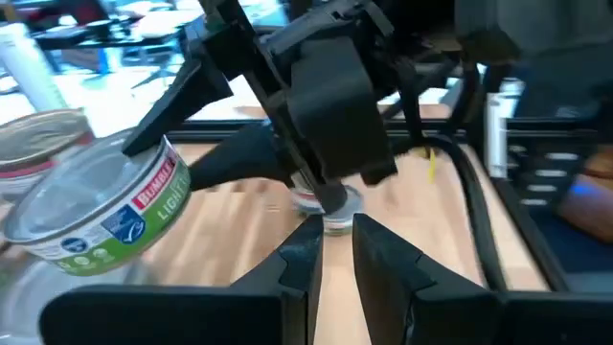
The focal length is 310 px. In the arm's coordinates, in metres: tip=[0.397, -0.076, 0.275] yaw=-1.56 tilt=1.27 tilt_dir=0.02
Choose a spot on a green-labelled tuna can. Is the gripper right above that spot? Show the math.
Green-labelled tuna can: at (97, 211)
Spot straight below the gripper: below the image
Error right in the image ~ -0.109 m
Error up in the image ~ 0.027 m
Image right, in the arm's axes = (cos(yaw), sin(yaw)) = (cos(-1.56), sin(-1.56)) = (0.011, -1.000)
Image up, in the arm's axes = (-sin(yaw), cos(yaw)) = (1.000, 0.011)
Move = error right * image right + error up * image up = -0.109 * (0.011, -1.000) + 0.027 * (1.000, 0.011) = (0.026, 0.109) m
Goal = tip + move = (0.397, -0.076) + (0.026, 0.109) = (0.423, 0.033) m
Length of the move = sqrt(0.026**2 + 0.109**2) = 0.112 m
Lined up (within 0.02 m)? 0.112 >= 0.02, so no
